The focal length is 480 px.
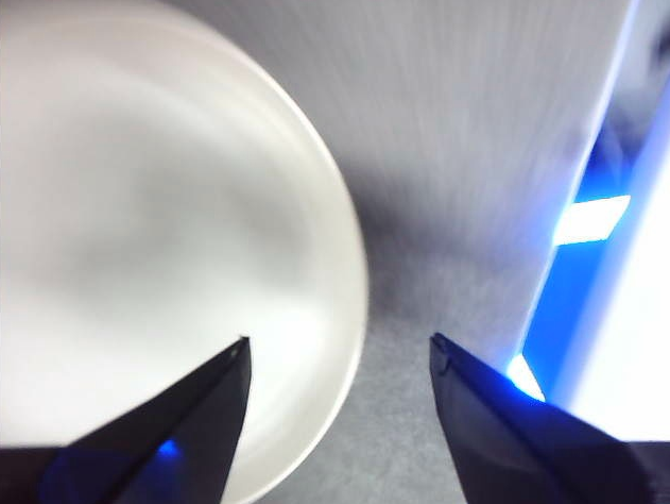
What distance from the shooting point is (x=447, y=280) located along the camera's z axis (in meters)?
0.219

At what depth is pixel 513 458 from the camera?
5.4 cm

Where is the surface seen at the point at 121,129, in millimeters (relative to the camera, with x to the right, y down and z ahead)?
(-96, -55, 219)

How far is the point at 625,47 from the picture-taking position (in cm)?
20.5

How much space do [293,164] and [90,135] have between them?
0.306ft

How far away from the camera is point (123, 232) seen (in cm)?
22.3

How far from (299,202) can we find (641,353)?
0.171m

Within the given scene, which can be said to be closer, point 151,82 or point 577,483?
point 577,483

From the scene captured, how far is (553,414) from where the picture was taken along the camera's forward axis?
0.232 ft

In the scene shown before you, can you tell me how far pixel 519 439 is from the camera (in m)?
0.065

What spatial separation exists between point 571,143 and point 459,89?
0.054m

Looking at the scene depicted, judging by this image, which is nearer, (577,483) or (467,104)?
(577,483)

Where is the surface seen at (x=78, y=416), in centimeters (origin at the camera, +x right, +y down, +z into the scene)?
(-12.0, 7.7, 22.8)

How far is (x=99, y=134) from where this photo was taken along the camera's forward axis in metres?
0.220

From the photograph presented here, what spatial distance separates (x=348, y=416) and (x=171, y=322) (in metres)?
0.136

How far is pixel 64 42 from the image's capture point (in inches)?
8.59

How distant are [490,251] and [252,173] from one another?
11.2 centimetres

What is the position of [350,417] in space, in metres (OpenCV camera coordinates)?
(0.004, 0.037, 0.109)

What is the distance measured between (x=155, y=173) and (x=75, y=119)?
1.72 inches

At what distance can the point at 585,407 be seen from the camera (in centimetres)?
22.4
